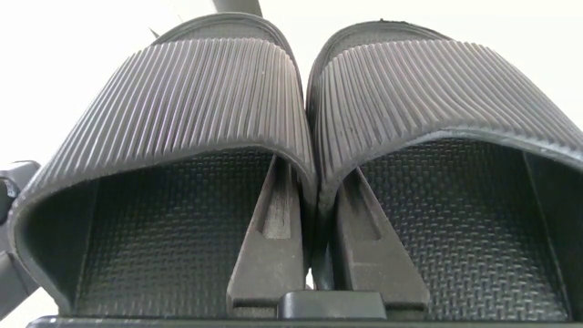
> Checking: how far is the spot at pixel 475,168 from my camera right now (m)?
Roughly 0.119 m from the viewpoint.
> Checking: how far is the spot at pixel 484,177 from my camera right now (m)?
Roughly 0.119 m from the viewpoint.
> Can you estimate how far the spot at pixel 484,177 is from the spot at pixel 475,168 (m)?
My estimate is 0.005 m.
